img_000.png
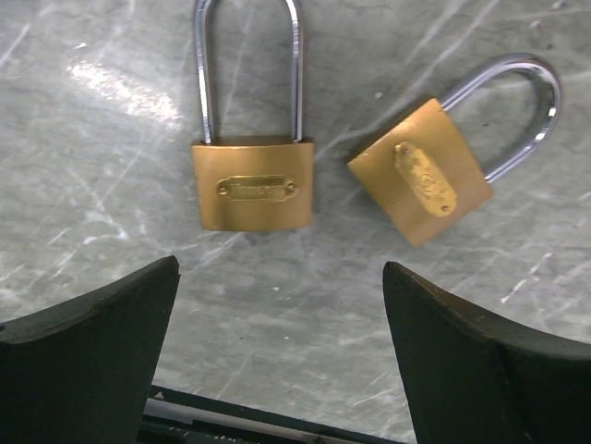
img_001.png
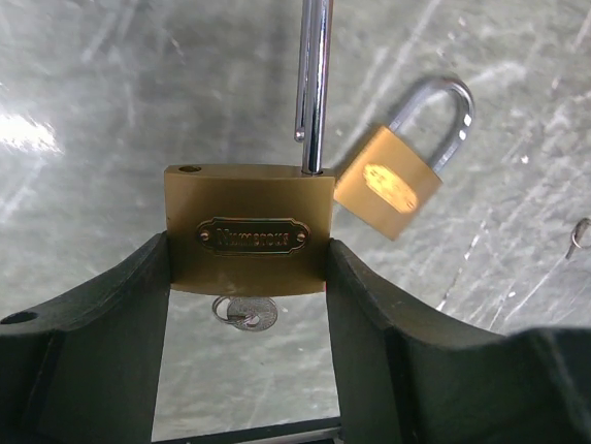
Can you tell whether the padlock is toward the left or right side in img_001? Right
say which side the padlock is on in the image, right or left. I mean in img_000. Right
